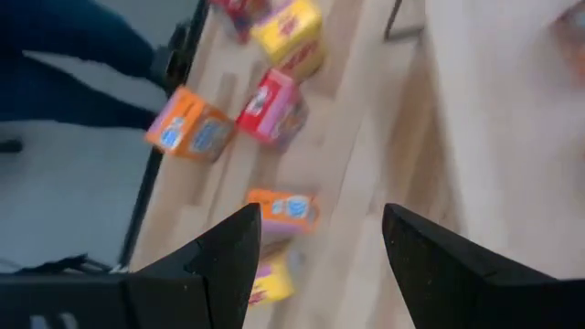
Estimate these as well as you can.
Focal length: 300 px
### Does the orange box seen at [289, 209] sit on the left-hand side of the gripper in this picture?
Yep

### If I'm looking through this camera, how far away is the orange box seen at [289, 209], in millimeters?
296 millimeters

### how far sideways is the red box seen at [272, 115] from the tool tip
Give it in millimeters.
35 millimeters to the left

### Estimate how much forward motion is left before the fingertips come level with the red box seen at [272, 115]. Give it in millimeters.
216 millimeters

